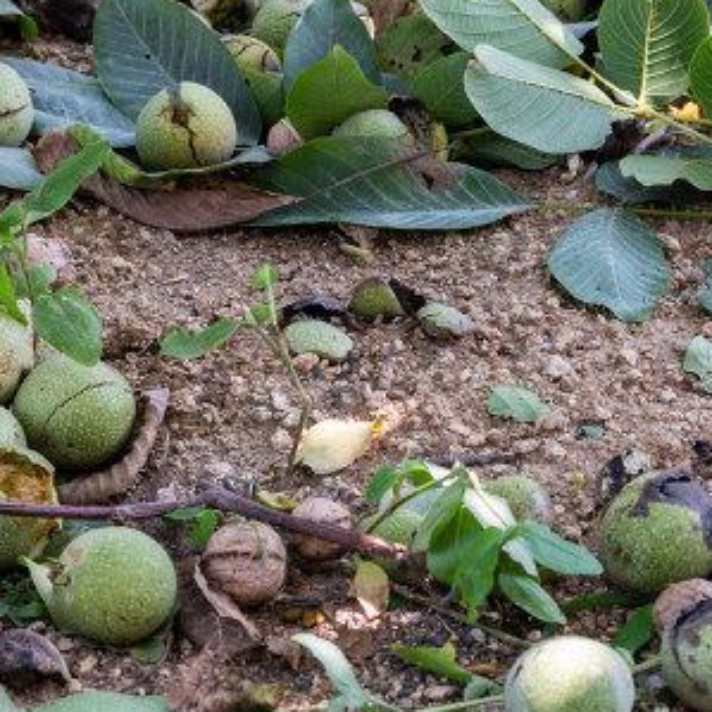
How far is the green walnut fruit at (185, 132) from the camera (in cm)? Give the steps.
Edge pixels: (135, 126), (237, 126)
True size ≈ 16.1 cm
Apparent size = 237 − 135 = 102 px
Focal length ≈ 1680 px
Depth = focal length × true size / apparent size = 1680 × 16.1 / 102 = 265.2 cm
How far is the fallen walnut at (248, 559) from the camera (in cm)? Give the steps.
Edge pixels: (243, 521), (243, 608)
True size ≈ 10.5 cm
Apparent size = 608 − 521 = 87 px
Depth = focal length × true size / apparent size = 1680 × 10.5 / 87 = 202.8 cm
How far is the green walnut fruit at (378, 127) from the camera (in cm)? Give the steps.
Edge pixels: (334, 128), (414, 139)
True size ≈ 13.0 cm
Apparent size = √((414 − 334)² + (139 − 128)²) = 81 px
Depth = focal length × true size / apparent size = 1680 × 13.0 / 81 = 269.6 cm
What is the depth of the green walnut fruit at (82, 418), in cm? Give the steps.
Edge pixels: (11, 409), (137, 409)
True size ≈ 16.5 cm
Apparent size = 137 − 11 = 126 px
Depth = focal length × true size / apparent size = 1680 × 16.5 / 126 = 220.0 cm
